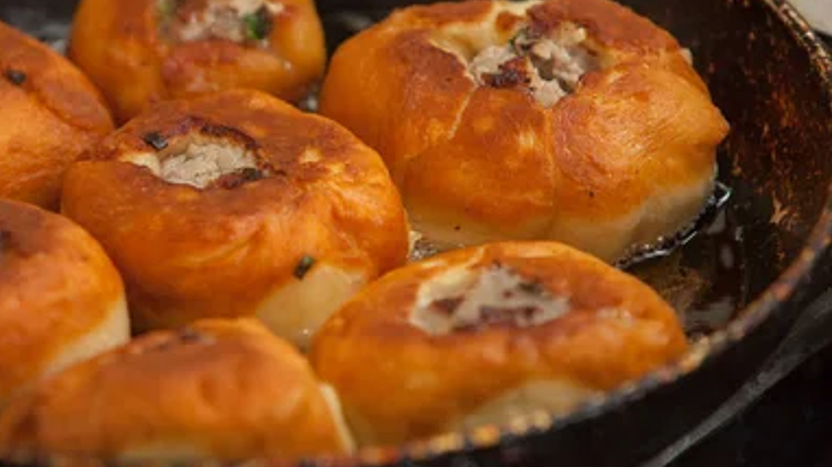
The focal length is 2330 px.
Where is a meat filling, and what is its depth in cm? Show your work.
Pixel: (485, 302)
Opposite edges: (413, 308), (566, 300)
Apparent size = √((566 - 413)² + (308 - 300)²) = 153 px
True size ≈ 3.4 cm
Depth = focal length × true size / apparent size = 2330 × 3.4 / 153 = 51.8 cm
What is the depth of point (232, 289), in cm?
54.2
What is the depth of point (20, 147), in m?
0.591
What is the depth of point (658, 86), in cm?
59.0
